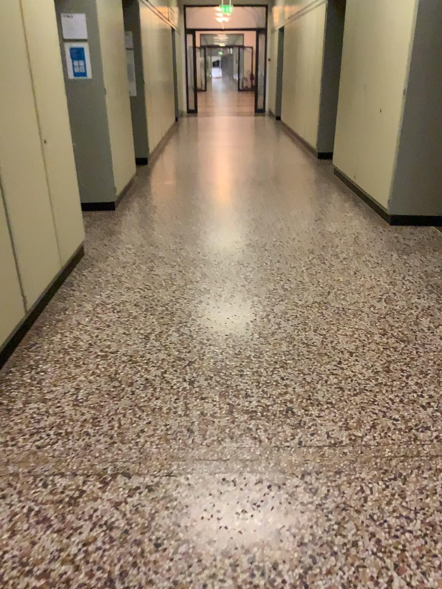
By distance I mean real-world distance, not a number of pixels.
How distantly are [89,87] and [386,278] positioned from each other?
327 cm

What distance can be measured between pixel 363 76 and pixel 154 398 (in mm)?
4115

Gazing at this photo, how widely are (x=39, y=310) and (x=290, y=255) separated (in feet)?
6.14

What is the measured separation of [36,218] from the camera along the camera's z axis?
2803 mm

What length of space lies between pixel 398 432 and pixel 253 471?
2.05 ft

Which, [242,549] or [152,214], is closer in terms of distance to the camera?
[242,549]

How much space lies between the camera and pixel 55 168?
3072 mm

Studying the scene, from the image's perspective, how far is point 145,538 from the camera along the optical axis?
1.54 metres

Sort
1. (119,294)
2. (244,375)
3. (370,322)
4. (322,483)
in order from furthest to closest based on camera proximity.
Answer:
(119,294) → (370,322) → (244,375) → (322,483)

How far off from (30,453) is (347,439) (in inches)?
48.6

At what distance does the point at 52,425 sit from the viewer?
201 cm

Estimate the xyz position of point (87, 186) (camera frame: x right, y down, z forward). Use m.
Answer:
(-1.31, -1.01, 4.82)

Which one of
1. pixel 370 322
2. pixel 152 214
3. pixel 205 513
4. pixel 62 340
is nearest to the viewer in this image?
pixel 205 513

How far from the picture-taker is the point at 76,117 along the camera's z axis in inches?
183

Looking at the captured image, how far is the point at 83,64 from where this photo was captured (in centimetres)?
453

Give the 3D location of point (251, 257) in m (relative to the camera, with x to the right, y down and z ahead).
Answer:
(0.24, -0.23, 3.73)

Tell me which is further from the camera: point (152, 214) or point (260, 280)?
point (152, 214)

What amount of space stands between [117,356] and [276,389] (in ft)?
2.71

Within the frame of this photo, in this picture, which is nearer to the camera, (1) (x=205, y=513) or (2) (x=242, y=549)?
(2) (x=242, y=549)

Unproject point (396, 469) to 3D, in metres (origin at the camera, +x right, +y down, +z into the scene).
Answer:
(0.65, 0.67, 1.79)

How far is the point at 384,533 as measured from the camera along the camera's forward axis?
1.56m

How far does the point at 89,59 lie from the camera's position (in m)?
4.56

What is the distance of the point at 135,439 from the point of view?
1.94 m
